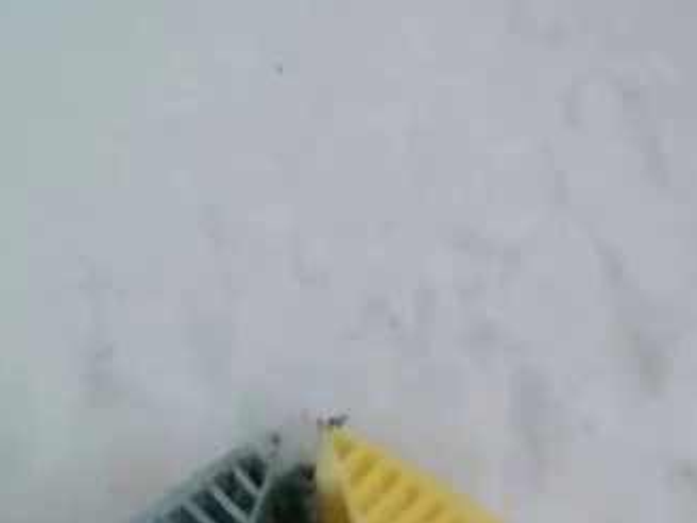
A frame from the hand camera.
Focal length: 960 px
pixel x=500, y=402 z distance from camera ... 18 cm.
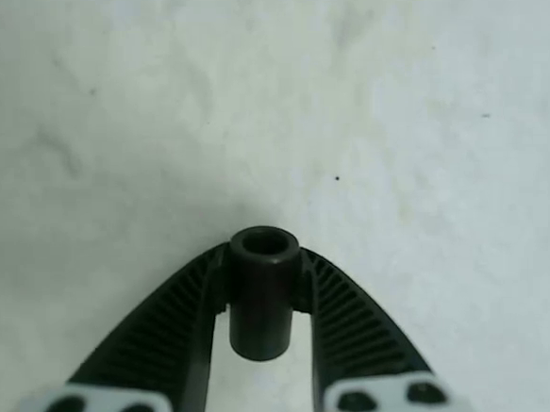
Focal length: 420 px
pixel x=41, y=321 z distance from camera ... 13 cm.
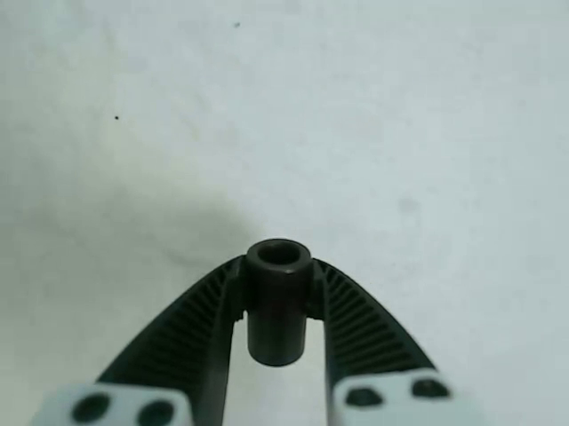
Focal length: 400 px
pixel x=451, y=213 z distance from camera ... 16 cm.
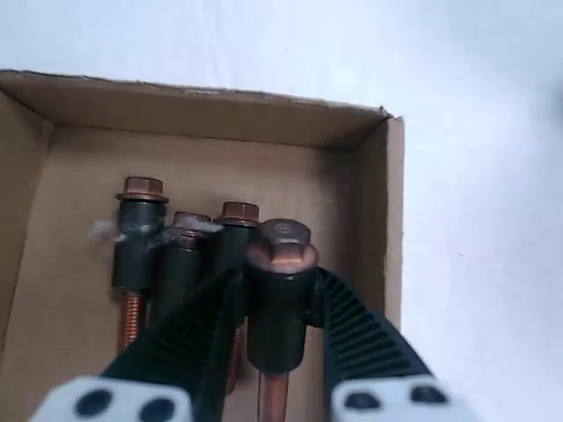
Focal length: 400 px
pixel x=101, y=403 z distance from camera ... 7 cm.
